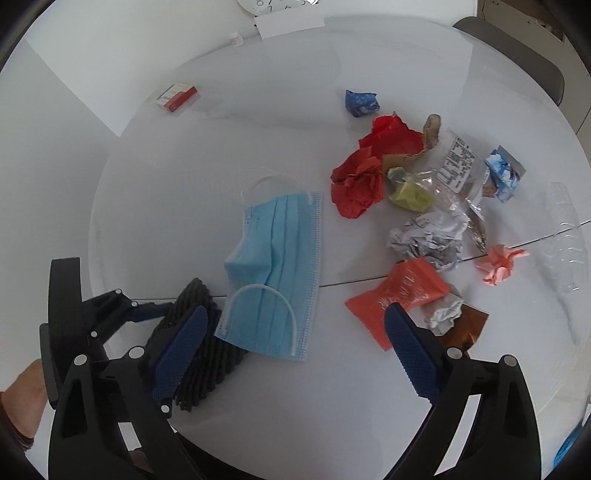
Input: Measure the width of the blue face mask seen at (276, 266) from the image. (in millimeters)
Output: 88 mm
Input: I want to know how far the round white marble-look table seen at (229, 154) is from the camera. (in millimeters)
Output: 294 mm
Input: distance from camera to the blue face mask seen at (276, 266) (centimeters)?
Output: 19.7 cm
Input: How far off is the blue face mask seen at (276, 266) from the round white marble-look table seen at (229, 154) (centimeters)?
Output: 19.0 cm
